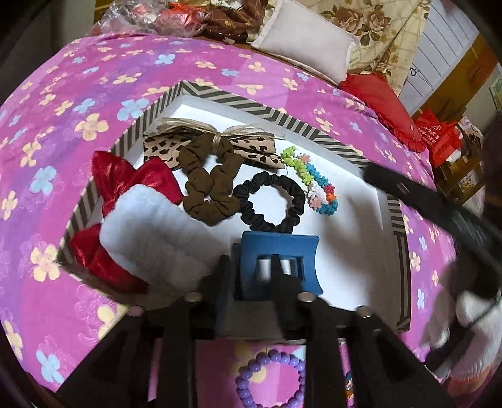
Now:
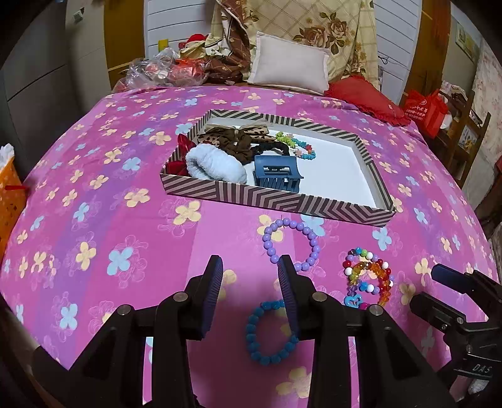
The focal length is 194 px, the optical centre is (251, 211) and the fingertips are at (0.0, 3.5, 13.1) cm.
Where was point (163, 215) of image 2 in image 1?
[82, 319]
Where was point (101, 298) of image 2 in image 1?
out of view
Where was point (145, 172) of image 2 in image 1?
[56, 203]
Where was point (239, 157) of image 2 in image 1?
[211, 211]
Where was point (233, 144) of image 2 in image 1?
[204, 170]
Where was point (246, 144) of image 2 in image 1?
[230, 181]
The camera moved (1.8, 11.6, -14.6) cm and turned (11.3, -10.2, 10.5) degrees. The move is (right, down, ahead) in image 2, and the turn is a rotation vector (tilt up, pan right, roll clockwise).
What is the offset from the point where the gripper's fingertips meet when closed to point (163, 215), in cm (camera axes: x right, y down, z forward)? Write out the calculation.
Match in image 1: (82, 319)
Lens distortion: too large to triangulate
Estimated depth ≈ 23.3 cm
Right of the camera ≈ -11.4 cm
Down from the camera ≈ 0.6 cm
From the fingertips = (right, down, depth) − fingertips = (-11.4, 0.6, 23.3) − (0.0, 3.5, 13.1) = (-11.4, -2.9, 10.2) cm
Between the fingers? no
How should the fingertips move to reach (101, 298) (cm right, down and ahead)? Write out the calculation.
Match in image 1: out of view, so can't triangulate
Estimated depth ≈ 15.2 cm
Right of the camera ≈ -16.9 cm
Down from the camera ≈ 9.9 cm
From the fingertips = (right, down, depth) − fingertips = (-16.9, 9.9, 15.2) − (0.0, 3.5, 13.1) = (-16.9, 6.4, 2.1) cm
Between the fingers? no
